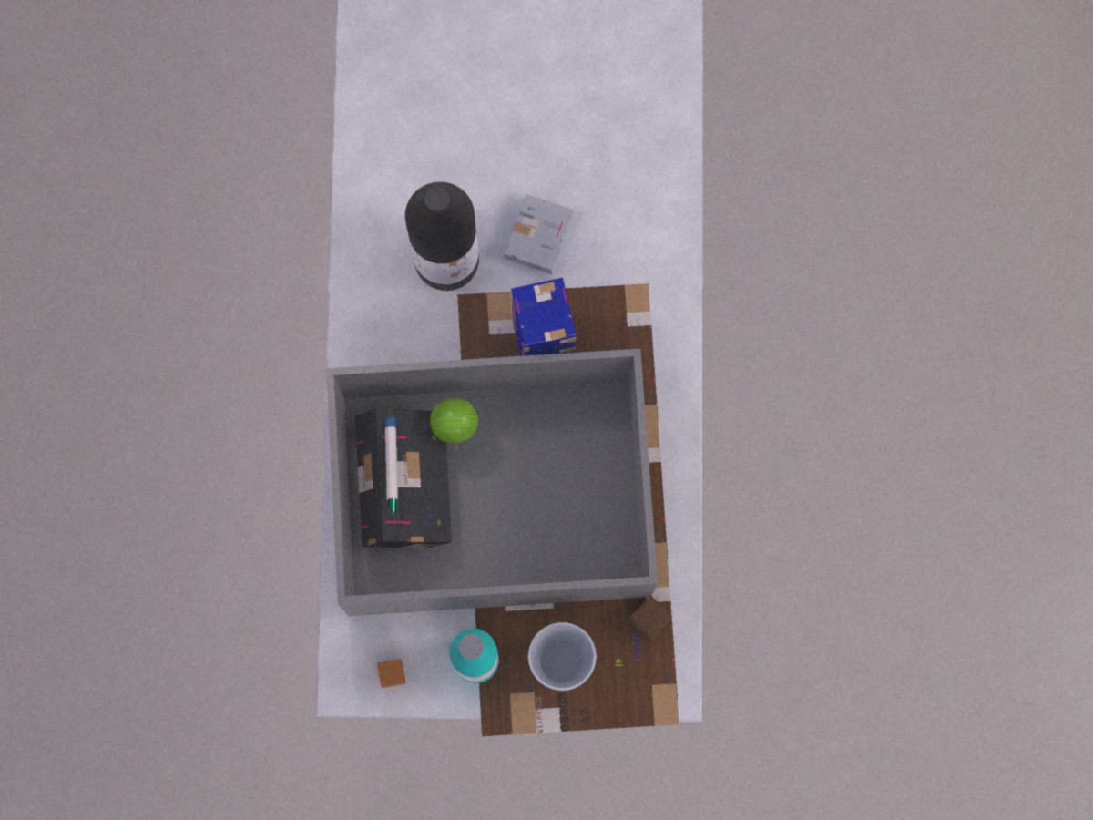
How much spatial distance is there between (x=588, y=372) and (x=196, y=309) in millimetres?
1156

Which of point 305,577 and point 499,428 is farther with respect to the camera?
point 305,577

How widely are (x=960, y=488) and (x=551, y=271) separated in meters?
1.11

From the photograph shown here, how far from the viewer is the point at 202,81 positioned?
413.9 centimetres

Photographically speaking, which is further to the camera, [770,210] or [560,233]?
[770,210]

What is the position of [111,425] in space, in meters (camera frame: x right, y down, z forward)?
(-0.734, 0.027, 4.033)

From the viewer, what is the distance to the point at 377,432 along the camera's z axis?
308.2cm

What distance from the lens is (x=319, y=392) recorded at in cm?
404.4

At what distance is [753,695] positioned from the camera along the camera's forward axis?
12.984 ft

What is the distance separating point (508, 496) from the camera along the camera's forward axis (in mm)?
3172

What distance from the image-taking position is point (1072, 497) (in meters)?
4.02

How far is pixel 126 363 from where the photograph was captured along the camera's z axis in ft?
13.29

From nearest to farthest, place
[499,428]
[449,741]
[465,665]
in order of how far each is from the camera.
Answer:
[465,665] → [499,428] → [449,741]

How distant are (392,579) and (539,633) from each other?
231mm

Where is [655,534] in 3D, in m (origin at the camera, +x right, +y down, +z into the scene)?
(0.144, 0.165, 3.167)

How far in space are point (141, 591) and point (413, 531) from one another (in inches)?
40.96

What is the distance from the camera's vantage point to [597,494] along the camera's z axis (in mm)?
3173

